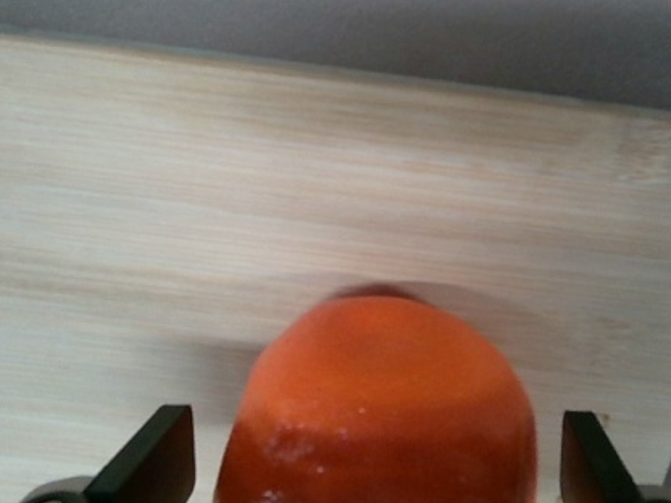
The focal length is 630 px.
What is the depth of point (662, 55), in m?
0.16
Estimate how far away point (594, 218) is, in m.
0.16
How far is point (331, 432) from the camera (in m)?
0.12
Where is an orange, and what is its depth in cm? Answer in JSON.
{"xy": [383, 466], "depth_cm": 12.1}
